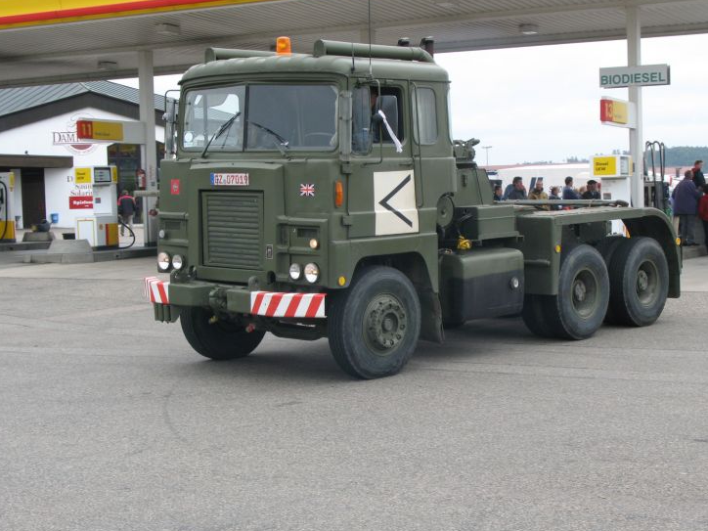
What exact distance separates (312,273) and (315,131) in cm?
121

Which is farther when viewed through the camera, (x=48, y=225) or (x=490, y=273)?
(x=48, y=225)

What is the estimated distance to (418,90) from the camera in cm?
918

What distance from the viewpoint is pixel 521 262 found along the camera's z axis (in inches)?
402

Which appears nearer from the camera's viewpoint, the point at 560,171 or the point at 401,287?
the point at 401,287

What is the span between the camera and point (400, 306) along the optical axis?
8910 millimetres

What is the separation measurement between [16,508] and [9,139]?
142ft

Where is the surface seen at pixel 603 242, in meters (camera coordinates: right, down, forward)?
(2.88, -0.27, 11.83)

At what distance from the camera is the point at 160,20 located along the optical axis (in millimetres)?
21100

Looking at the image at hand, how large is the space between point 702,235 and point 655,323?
1097 centimetres

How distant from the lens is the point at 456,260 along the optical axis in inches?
376

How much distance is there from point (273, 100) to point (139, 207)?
1492 inches

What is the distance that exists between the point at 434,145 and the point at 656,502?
15.6ft

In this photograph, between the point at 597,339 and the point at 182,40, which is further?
the point at 182,40

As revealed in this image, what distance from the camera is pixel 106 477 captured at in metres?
5.94

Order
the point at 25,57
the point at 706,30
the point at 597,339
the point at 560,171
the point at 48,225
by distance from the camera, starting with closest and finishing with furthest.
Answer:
the point at 597,339, the point at 706,30, the point at 25,57, the point at 48,225, the point at 560,171

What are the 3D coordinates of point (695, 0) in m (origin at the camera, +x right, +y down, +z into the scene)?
(6.41, -4.97, 19.27)

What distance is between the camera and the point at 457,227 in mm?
9981

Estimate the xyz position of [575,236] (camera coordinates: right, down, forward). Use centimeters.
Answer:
(241, -32, 1117)

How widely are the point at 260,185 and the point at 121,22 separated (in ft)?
46.1

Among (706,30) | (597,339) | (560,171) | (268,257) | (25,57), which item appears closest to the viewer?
(268,257)

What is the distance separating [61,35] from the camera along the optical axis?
913 inches

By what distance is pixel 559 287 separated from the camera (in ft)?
34.5
